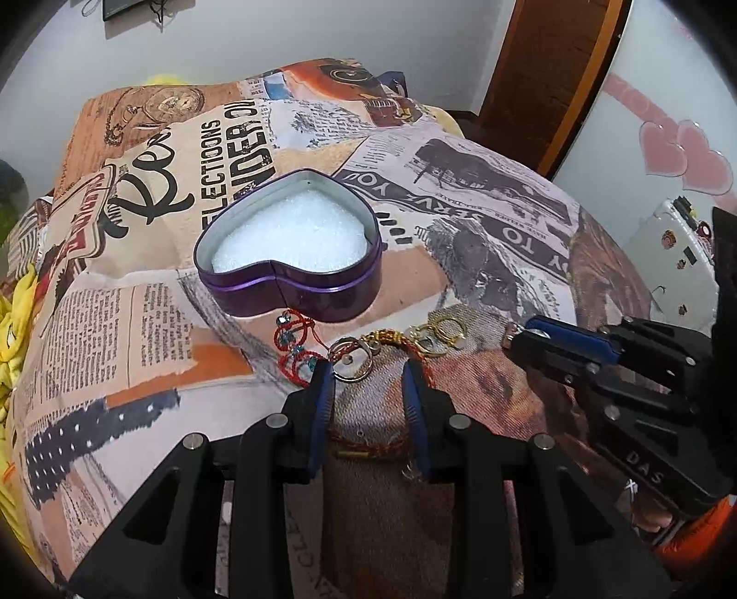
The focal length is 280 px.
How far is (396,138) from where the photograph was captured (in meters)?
0.264

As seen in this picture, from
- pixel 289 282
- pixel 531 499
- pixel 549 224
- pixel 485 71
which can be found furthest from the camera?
pixel 485 71

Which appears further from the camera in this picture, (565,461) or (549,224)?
(549,224)

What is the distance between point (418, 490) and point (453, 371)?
61mm

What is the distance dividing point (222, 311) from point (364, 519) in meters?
0.126

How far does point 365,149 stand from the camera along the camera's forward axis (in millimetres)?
248

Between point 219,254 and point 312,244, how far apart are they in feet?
0.181

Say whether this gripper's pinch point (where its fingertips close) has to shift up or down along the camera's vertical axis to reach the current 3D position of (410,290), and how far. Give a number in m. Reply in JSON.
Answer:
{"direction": "up", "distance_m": 0.039}

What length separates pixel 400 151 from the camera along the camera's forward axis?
9.84 inches

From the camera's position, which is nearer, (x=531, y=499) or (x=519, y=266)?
(x=531, y=499)

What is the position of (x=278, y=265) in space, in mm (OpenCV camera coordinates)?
(-40, -14, 121)

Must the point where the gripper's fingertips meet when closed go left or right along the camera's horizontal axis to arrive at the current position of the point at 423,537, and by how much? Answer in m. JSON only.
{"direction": "right", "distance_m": 0.021}

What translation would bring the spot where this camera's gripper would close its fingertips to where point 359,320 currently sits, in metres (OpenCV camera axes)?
(-0.005, -0.023, 0.016)

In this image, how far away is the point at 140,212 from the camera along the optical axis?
174 mm

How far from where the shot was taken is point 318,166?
0.229m

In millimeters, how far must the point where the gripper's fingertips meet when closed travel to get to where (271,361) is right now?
46

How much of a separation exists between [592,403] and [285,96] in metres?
0.678

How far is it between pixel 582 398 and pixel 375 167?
0.227 m

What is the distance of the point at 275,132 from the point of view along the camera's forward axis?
9.69 inches

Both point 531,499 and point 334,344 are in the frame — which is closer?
point 531,499

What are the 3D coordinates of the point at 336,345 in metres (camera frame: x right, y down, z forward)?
(-0.016, 0.024, 0.139)

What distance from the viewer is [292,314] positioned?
0.474 feet

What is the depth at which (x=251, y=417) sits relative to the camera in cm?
9.6

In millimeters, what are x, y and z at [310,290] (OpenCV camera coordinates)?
(-26, -3, 126)

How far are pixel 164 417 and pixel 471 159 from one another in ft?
1.060

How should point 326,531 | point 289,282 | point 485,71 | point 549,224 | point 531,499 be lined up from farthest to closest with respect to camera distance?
point 485,71 > point 549,224 > point 289,282 > point 326,531 > point 531,499

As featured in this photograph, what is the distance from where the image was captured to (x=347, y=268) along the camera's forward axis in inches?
4.77
